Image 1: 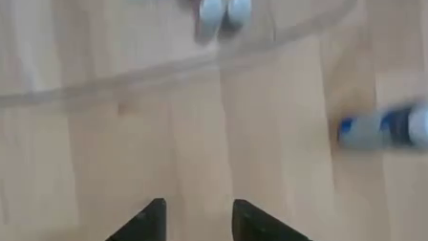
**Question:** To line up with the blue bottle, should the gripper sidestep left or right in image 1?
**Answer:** right

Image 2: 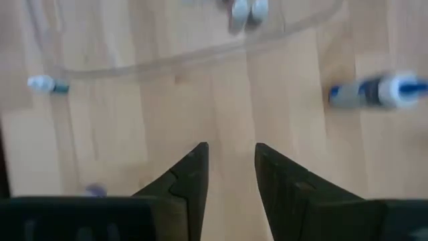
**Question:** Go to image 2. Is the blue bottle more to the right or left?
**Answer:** right

